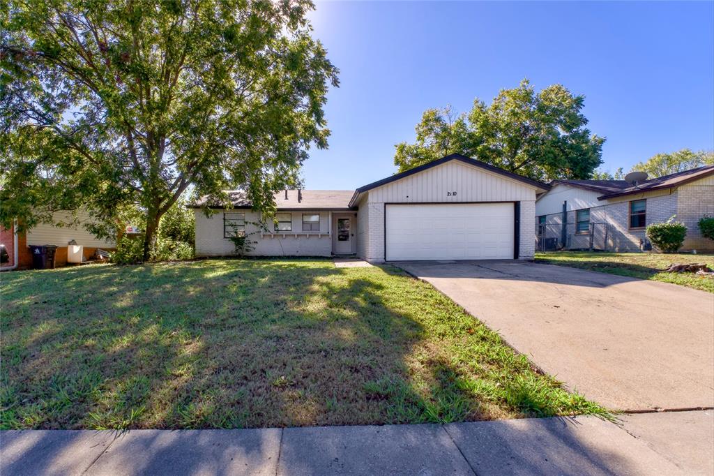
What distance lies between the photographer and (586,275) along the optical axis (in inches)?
299

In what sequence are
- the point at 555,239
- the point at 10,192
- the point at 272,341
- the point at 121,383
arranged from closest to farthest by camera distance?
the point at 121,383, the point at 272,341, the point at 10,192, the point at 555,239

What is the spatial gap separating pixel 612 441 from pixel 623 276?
24.5 ft

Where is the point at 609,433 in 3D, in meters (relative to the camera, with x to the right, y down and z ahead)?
(1.80, 1.39, 2.09)

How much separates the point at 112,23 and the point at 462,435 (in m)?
14.8

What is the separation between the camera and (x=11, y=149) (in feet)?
32.1

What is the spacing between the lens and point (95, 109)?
1009 centimetres

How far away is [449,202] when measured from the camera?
35.6 feet

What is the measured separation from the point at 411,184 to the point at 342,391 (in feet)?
29.9

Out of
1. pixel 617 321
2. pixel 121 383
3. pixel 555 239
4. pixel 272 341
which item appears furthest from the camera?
pixel 555 239

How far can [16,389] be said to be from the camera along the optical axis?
2.56 m

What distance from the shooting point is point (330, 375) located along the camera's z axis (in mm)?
2727

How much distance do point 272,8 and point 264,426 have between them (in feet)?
44.7

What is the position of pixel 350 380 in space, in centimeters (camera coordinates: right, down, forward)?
(-6, 129, 265)

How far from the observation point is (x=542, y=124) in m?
20.8

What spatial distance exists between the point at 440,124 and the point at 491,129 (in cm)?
368

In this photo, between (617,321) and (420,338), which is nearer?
(420,338)

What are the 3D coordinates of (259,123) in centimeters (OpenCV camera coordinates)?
(-340, -398, 1019)

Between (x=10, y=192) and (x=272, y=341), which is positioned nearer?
(x=272, y=341)

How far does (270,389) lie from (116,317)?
130 inches

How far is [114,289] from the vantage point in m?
6.02

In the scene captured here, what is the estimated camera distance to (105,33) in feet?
34.3

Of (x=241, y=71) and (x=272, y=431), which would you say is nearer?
(x=272, y=431)
